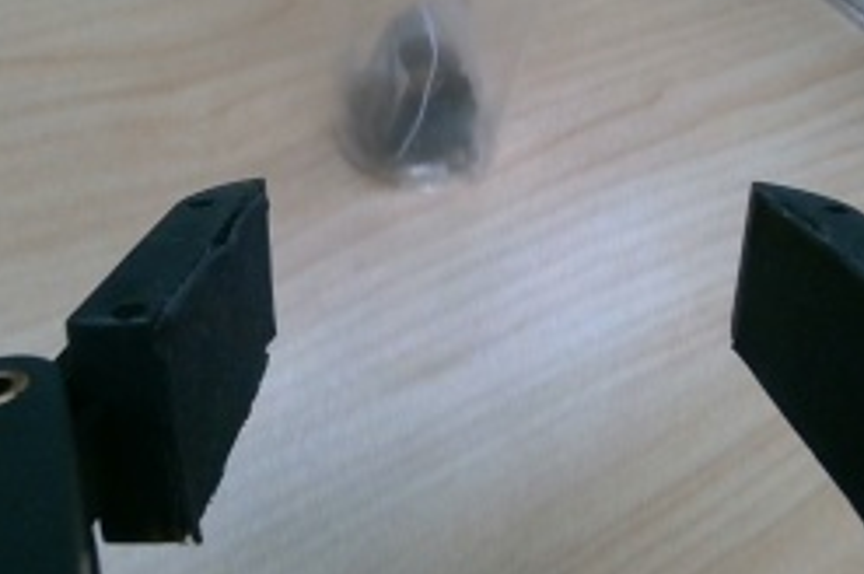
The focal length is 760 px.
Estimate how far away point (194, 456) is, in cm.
7.4
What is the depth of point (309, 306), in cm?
18.7
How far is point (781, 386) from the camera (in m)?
0.09
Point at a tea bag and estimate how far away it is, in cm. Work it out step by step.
Location: (418, 96)
Edge pixels: (348, 92), (480, 92)
Apparent size = 480 - 348 = 132 px
True size ~ 3.4 cm
Distance from the camera = focal length * true size / apparent size = 760 * 3.4 / 132 = 19.6 cm
